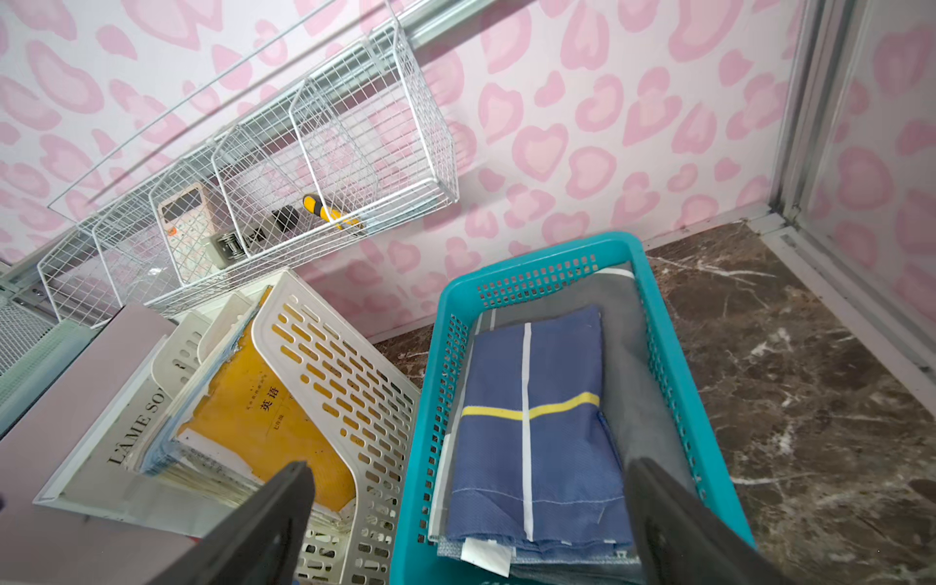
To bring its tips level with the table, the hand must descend 0.307 m.
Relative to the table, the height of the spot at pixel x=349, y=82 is 0.361 m.
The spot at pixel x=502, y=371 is 0.088 m above the table.
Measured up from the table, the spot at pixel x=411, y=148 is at 0.264 m.
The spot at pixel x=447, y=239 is 0.119 m above the table.
